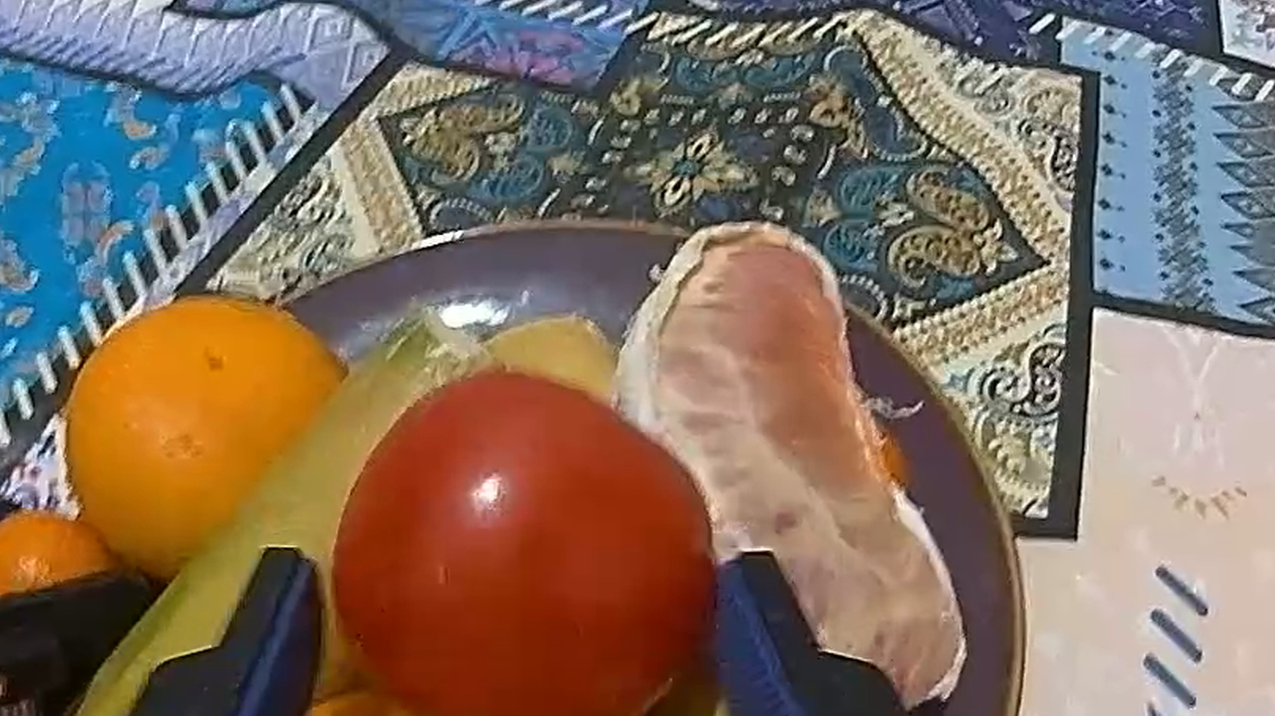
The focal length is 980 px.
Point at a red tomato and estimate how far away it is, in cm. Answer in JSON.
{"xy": [526, 552], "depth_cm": 10.4}
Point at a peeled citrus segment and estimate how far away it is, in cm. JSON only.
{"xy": [737, 368], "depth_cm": 15.4}
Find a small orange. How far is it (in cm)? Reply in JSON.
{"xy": [193, 396], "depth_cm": 17.7}
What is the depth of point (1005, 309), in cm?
23.0
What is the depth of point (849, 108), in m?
0.279
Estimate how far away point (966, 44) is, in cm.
29.3
